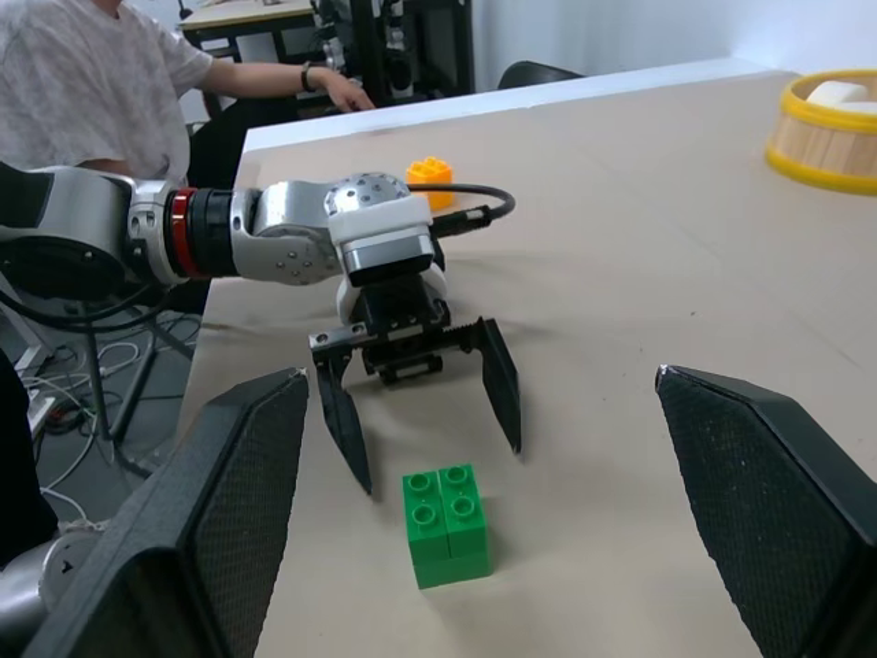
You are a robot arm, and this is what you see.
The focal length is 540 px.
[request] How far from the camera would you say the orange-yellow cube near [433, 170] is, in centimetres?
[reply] 50 cm.
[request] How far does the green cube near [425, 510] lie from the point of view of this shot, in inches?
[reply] I'd say 9 in.
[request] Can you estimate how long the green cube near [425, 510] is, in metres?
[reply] Around 0.04 m long.
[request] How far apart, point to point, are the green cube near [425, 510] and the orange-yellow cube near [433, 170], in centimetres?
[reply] roughly 36 cm
